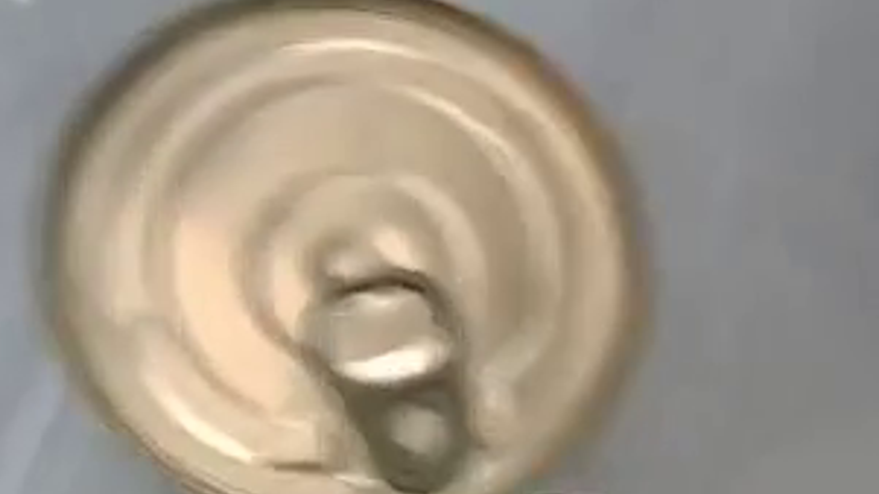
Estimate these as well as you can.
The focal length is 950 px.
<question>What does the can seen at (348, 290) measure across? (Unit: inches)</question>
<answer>3 in, roughly.</answer>
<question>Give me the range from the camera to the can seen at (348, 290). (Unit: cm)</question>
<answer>Estimated at 14 cm.</answer>
